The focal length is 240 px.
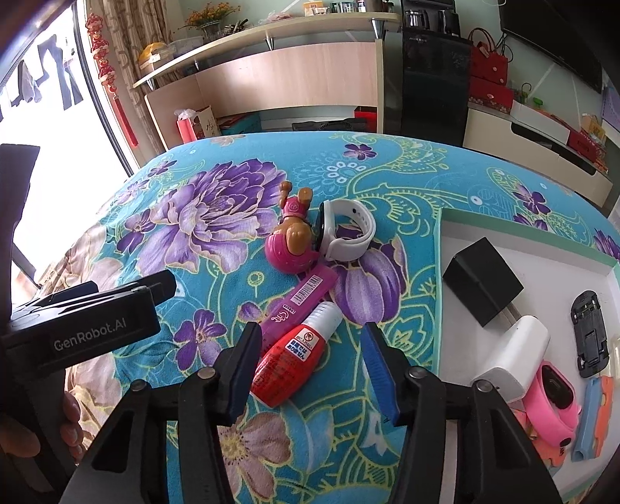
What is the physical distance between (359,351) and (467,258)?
0.096 m

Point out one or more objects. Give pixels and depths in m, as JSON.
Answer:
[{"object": "red bottle", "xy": [295, 357], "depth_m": 0.126}, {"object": "pink toy", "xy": [291, 244], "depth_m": 0.161}, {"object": "tabletop", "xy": [348, 445], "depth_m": 0.104}, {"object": "tray", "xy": [440, 271], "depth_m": 0.133}, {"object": "purple tube", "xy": [298, 302], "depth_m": 0.158}, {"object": "white watch", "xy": [348, 229], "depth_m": 0.210}]

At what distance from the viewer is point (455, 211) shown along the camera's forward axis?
166 millimetres

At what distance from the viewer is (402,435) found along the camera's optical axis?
0.102 metres

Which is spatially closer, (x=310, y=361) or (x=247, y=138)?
(x=310, y=361)

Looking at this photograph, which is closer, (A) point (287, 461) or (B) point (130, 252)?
(A) point (287, 461)

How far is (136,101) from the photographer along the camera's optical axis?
2.808 feet

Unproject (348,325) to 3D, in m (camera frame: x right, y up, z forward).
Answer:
(0.026, -0.039, 0.154)

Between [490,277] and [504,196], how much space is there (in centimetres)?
16.7

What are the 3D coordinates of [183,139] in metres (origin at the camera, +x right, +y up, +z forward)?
(-0.749, 0.756, 1.123)

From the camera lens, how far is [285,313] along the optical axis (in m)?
0.154

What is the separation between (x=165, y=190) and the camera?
30.4 cm

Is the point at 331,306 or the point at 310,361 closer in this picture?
the point at 310,361

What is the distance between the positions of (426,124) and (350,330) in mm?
1191

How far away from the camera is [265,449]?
0.349ft

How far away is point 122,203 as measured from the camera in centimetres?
30.9

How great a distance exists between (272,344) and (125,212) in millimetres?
334

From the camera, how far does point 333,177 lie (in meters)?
0.252
